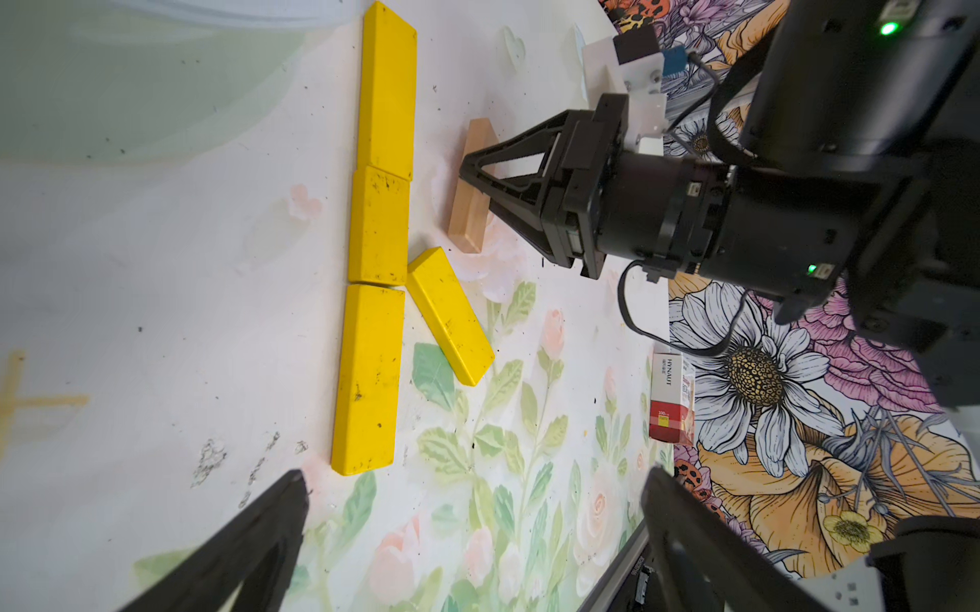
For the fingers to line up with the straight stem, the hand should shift 2.1 inches to the left.
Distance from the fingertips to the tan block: 6.8 inches.
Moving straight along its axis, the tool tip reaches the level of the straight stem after 4.7 inches.
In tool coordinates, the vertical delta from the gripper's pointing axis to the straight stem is 1.4 inches up.
